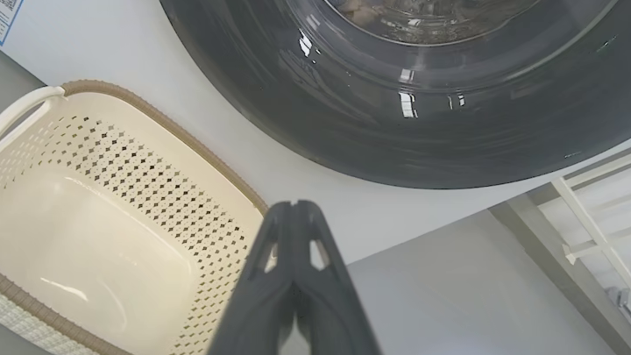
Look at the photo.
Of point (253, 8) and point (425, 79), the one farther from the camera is point (425, 79).
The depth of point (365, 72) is 39.4 cm.
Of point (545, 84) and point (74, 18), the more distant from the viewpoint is point (74, 18).
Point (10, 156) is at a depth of 37.8 cm.
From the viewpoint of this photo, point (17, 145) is 36.9 cm away.
